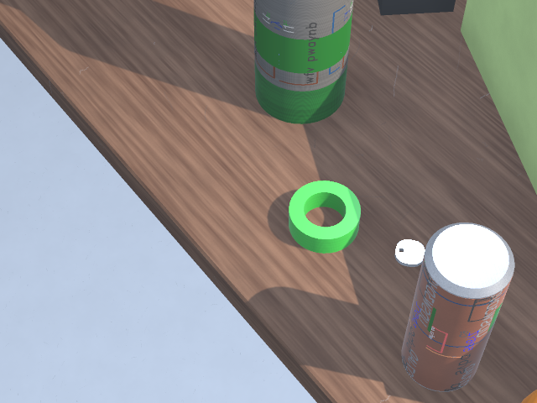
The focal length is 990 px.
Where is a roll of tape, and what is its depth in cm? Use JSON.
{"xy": [319, 234], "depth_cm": 73.1}
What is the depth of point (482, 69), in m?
0.846
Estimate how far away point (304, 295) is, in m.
0.723
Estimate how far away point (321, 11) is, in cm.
71.9
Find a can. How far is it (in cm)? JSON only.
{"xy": [456, 305], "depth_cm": 58.2}
